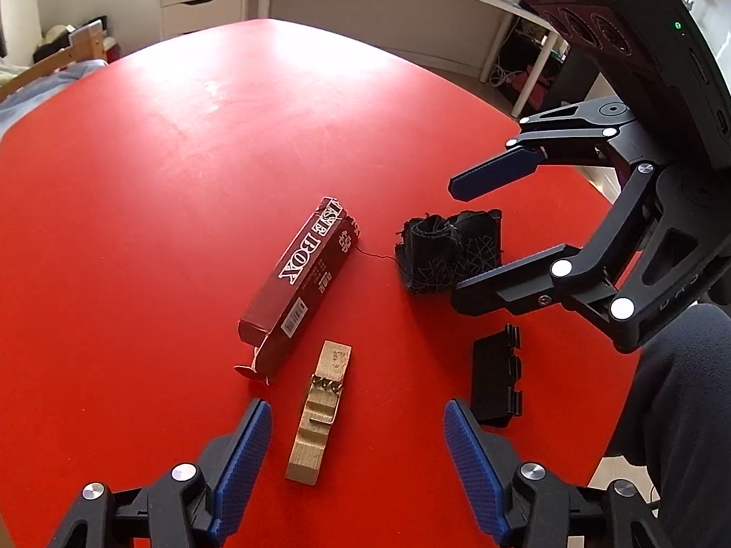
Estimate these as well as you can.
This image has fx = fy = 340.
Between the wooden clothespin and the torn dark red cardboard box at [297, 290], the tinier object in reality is the wooden clothespin.
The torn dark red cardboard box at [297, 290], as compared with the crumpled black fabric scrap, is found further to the left in the image.
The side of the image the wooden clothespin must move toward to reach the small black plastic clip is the right.
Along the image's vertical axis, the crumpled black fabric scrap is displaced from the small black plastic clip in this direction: up.
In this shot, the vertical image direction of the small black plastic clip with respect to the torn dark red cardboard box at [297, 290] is down.
